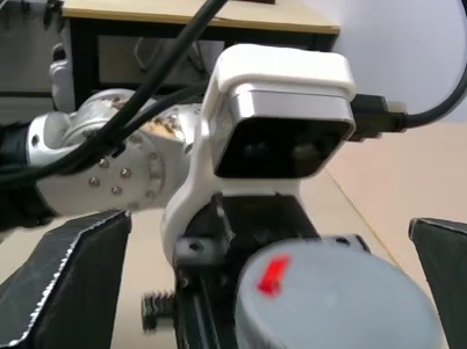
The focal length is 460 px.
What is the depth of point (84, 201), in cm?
24.7
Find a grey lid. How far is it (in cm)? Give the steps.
Location: (349, 328)
Opposite edges: (237, 298), (438, 343)
Apparent size = √((438 - 237)² + (343 - 298)²) = 206 px
Physical size ≈ 4.5 cm
Distance = focal length × physical size / apparent size = 460 × 4.5 / 206 = 10.0 cm
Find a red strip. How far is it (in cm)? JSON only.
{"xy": [268, 285], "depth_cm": 10.6}
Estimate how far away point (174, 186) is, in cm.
25.2
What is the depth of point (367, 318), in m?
0.101
